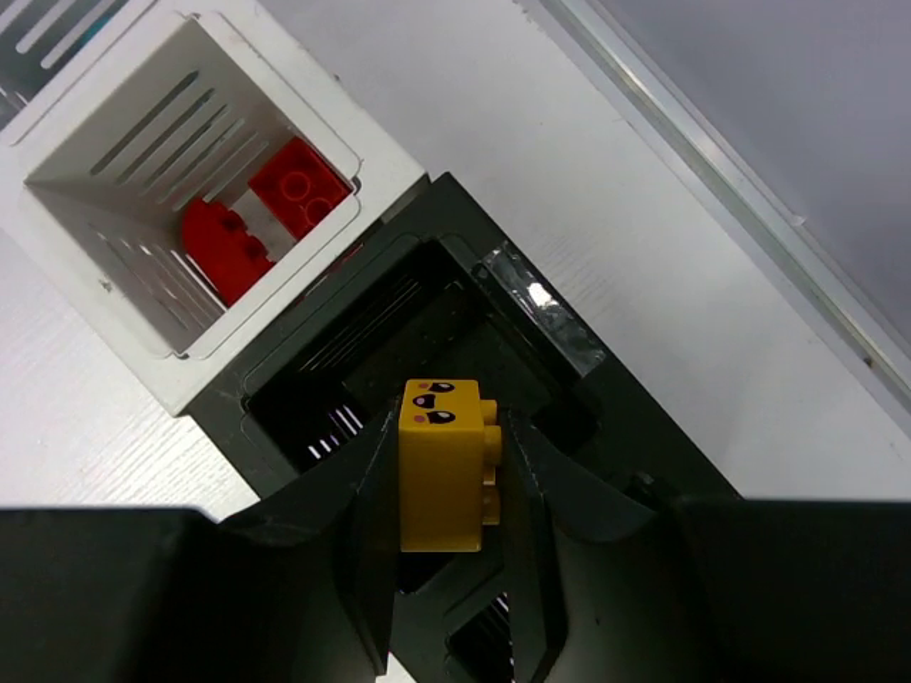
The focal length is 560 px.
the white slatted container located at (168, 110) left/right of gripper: left
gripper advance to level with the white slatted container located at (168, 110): 10.0 centimeters
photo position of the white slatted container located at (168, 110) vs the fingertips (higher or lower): higher
